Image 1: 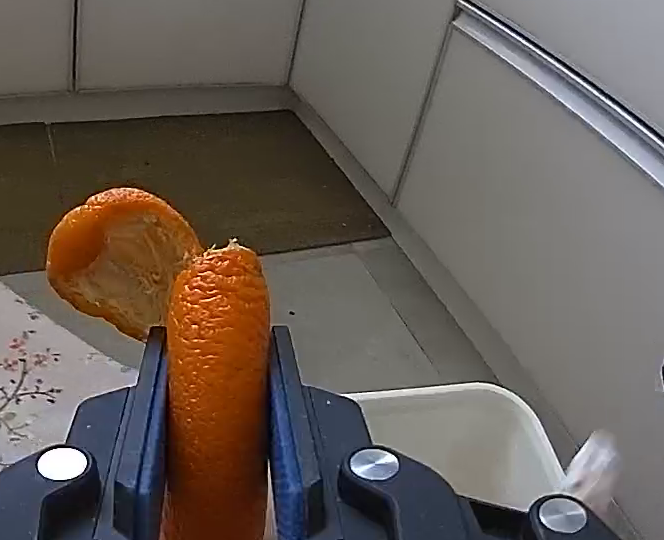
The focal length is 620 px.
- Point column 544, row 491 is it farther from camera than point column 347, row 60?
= no
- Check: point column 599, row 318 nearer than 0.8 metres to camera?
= yes
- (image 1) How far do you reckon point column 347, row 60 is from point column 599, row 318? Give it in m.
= 0.577
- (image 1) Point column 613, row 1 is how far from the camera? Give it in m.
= 0.514
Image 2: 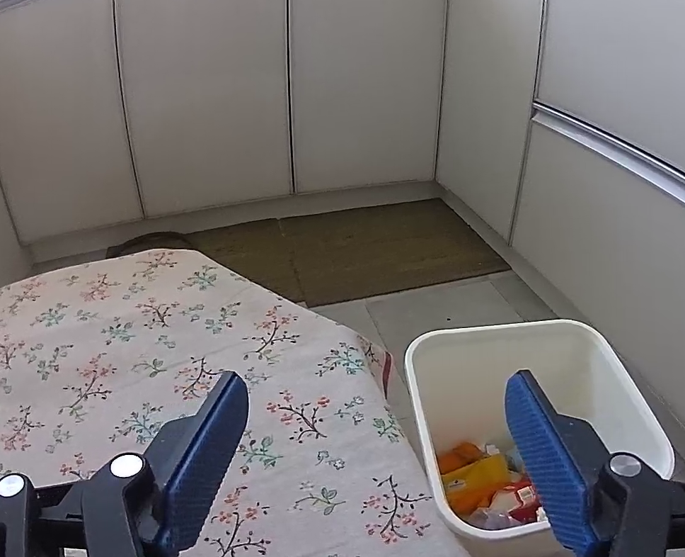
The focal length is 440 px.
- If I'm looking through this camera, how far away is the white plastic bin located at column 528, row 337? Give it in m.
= 0.438
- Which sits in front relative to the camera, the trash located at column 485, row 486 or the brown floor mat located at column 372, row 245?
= trash
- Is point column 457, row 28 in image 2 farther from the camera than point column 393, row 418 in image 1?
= yes
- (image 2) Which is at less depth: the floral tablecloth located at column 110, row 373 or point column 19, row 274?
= floral tablecloth located at column 110, row 373
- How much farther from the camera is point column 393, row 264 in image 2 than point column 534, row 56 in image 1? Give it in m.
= 0.394
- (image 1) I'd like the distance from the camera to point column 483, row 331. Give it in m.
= 0.817
